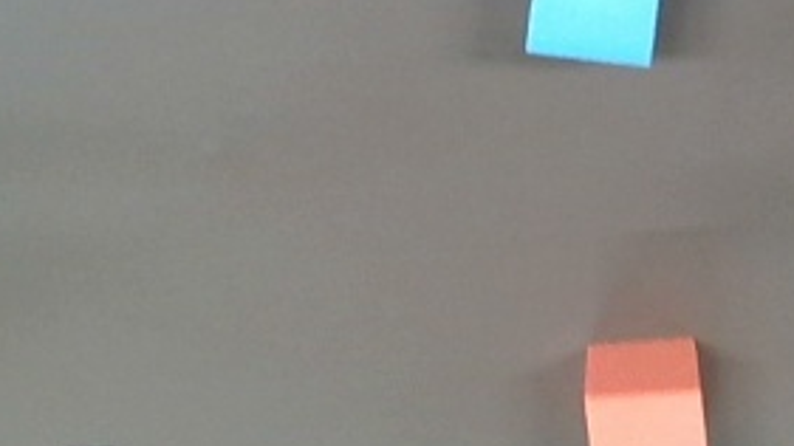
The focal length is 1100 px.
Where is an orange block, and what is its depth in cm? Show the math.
Pixel: (645, 405)
Edge pixels: (590, 427), (702, 415)
Size in pixels = sqrt((702 - 590)^2 + (427 - 415)^2) = 113 px
True size ≈ 5.8 cm
Distance = focal length * true size / size in pixels = 1100 * 5.8 / 113 = 56.5 cm
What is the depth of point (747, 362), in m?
0.613
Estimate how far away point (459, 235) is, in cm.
60.5
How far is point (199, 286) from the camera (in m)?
0.624
